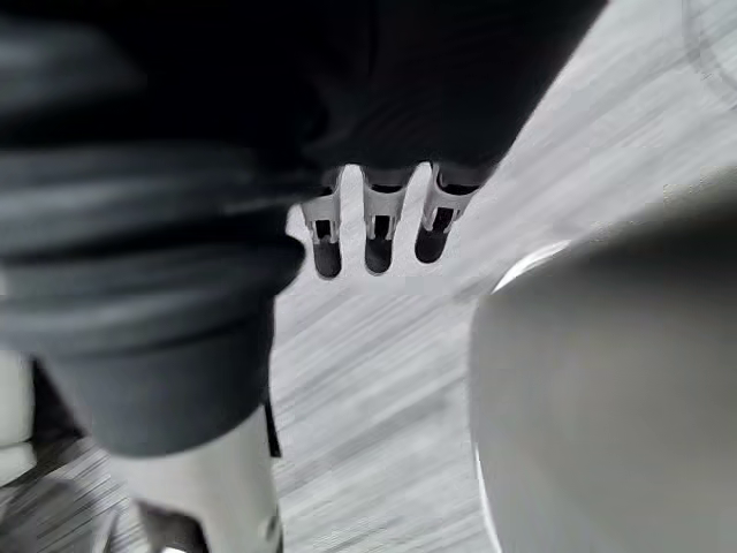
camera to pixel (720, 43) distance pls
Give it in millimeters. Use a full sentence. The z-distance from the camera to pixel (720, 43) is 464 millimeters.
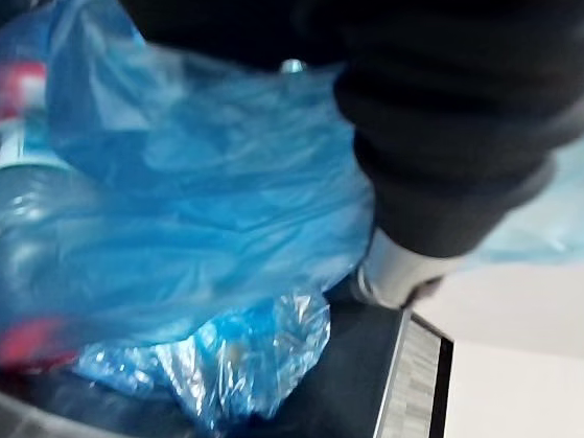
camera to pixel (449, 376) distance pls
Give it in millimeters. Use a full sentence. The z-distance from the camera to pixel (449, 376) is 1035 millimeters.
